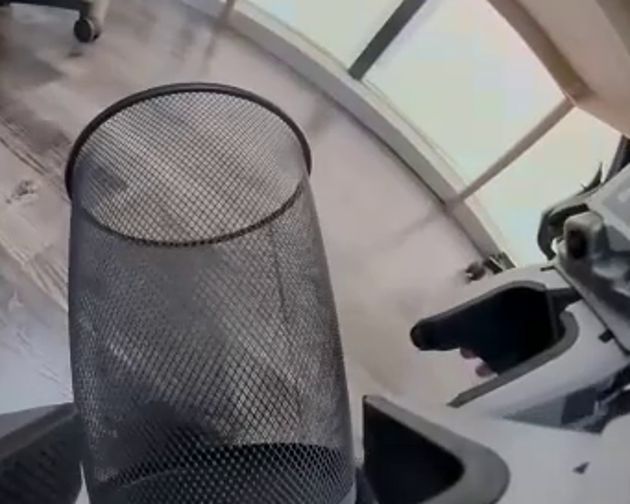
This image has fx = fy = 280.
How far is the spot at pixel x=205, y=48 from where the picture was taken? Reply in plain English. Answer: About 74.9 cm from the camera.
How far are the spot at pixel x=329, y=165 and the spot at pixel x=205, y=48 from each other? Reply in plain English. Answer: ~56.6 cm
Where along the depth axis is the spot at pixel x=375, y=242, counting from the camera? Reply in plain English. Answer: Its depth is about 68.1 cm.
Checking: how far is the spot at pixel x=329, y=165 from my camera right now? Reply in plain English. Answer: Roughly 74.8 cm from the viewpoint.
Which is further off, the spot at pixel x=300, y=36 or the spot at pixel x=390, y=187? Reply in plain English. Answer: The spot at pixel x=300, y=36 is deeper.
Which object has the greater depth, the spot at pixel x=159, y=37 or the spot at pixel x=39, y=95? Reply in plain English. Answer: The farther one is the spot at pixel x=159, y=37.
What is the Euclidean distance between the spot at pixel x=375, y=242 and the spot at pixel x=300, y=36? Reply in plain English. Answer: Somewhere around 126.7 cm.
